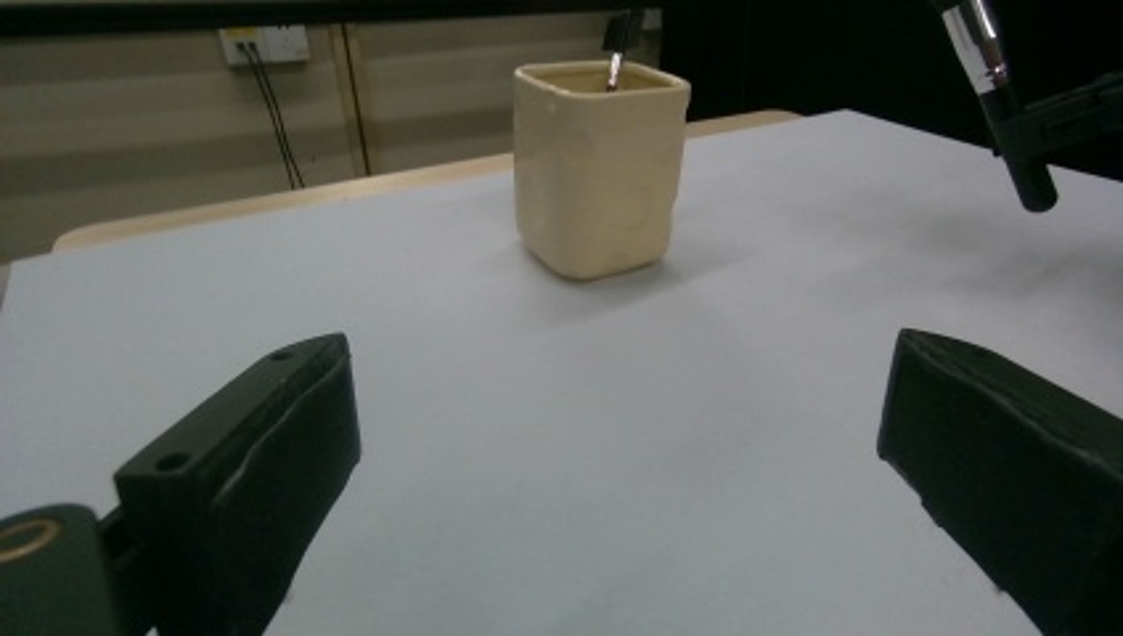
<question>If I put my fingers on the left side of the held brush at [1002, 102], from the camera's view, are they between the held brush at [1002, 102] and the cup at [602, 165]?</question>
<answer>Yes</answer>
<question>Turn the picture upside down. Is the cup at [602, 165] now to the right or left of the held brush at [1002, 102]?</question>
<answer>Right</answer>
